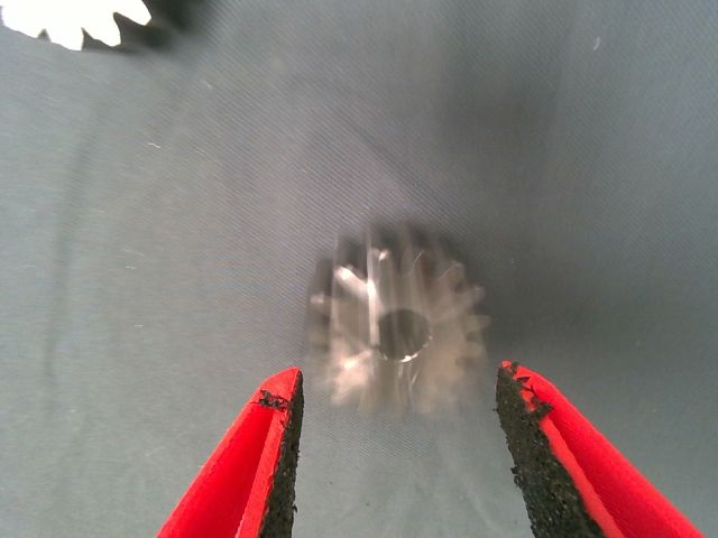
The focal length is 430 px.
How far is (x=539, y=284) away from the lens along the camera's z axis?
15.2 cm

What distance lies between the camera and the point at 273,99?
0.394ft

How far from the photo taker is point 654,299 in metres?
0.158

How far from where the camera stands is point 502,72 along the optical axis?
0.399 ft

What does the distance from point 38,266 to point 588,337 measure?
0.636 feet

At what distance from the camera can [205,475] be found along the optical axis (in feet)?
0.212

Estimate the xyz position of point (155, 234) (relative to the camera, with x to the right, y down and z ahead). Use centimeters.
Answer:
(-6.6, -0.9, 13.5)

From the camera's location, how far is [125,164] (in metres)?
0.126

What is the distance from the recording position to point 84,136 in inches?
4.79

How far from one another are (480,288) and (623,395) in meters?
0.084

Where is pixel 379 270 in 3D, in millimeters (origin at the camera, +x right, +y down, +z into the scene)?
(5, 3, 144)

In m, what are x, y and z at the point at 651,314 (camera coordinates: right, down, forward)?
(0.107, 0.019, 0.160)

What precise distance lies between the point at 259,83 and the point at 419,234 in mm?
65

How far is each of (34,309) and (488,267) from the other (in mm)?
154

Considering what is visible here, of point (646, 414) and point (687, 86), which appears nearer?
point (687, 86)

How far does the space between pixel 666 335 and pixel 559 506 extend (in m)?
0.131

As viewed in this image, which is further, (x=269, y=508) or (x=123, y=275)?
(x=123, y=275)

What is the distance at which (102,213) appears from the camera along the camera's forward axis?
0.131 metres

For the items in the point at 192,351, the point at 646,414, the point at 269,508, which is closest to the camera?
the point at 269,508

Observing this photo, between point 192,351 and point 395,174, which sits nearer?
point 395,174

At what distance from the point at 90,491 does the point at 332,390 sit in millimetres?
116

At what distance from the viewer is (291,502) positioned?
0.235ft

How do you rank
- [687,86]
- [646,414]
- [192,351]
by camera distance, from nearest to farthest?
[687,86], [192,351], [646,414]
